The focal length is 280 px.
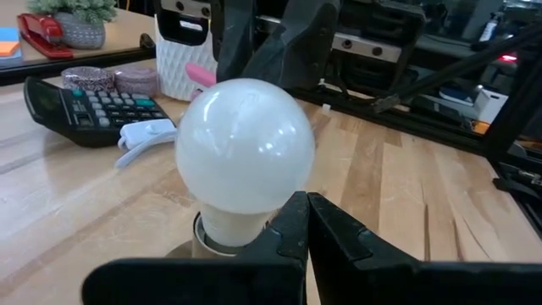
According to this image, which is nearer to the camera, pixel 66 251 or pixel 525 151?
pixel 66 251

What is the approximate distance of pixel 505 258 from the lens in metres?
0.270

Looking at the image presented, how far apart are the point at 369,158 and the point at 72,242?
35.9 centimetres

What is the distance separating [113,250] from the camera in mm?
203

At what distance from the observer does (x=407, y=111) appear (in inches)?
22.59

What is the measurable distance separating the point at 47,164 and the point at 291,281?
1.060 ft

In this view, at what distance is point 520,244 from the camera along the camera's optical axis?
0.294m

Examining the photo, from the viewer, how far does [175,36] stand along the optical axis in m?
0.211

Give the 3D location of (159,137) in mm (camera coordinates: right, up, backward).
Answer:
(-128, 20, -307)

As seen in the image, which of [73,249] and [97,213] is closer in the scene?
[73,249]

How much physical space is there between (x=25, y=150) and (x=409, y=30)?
364 millimetres

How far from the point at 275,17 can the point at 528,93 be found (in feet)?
1.519

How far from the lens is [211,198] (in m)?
0.104

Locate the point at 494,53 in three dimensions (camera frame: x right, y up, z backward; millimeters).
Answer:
(343, 158, -422)

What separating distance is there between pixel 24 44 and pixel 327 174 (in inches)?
24.54

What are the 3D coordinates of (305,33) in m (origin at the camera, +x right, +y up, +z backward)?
(0.018, 0.068, -0.153)

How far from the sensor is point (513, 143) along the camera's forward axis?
1.509 ft

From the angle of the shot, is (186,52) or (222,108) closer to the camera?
(222,108)

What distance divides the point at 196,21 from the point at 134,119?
17.7cm

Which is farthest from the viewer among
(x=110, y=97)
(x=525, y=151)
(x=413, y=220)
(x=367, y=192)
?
(x=525, y=151)

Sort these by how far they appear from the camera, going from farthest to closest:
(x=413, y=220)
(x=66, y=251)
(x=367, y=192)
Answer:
(x=367, y=192)
(x=413, y=220)
(x=66, y=251)

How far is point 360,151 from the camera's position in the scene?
417mm

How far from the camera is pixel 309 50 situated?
168 millimetres
